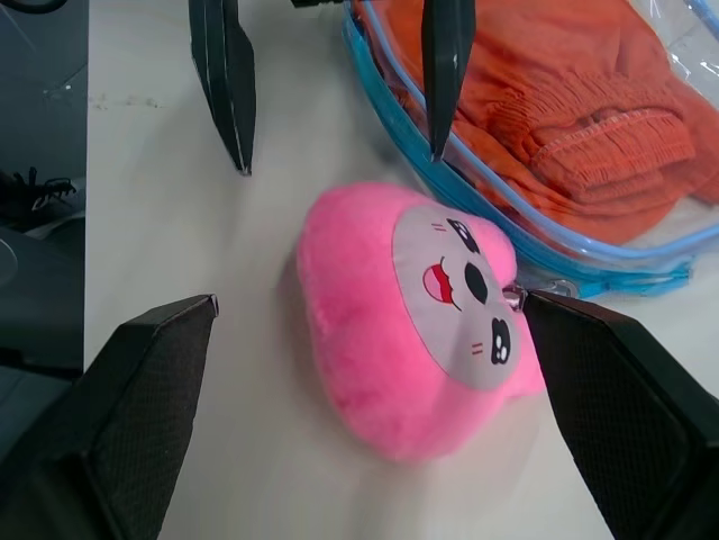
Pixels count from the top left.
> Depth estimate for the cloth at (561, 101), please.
23.6 cm
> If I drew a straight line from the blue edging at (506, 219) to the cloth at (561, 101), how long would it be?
9.2 cm
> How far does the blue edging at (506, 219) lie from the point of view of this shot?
19.4 cm
